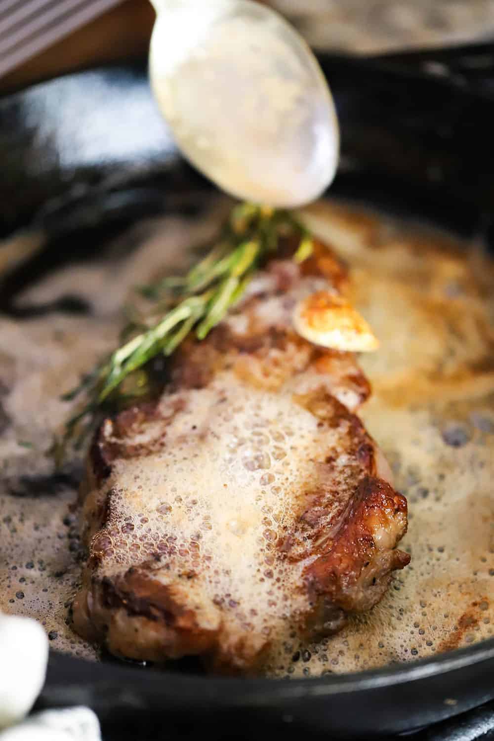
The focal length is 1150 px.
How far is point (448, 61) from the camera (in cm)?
55.8
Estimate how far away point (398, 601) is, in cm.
37.9
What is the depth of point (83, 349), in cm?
47.5
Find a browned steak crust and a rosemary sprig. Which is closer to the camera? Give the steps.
Browned steak crust: pixel (239, 494), depth ≈ 37.2 cm
Rosemary sprig: pixel (184, 308), depth ≈ 43.8 cm
Depths: 37.2 < 43.8
Answer: browned steak crust
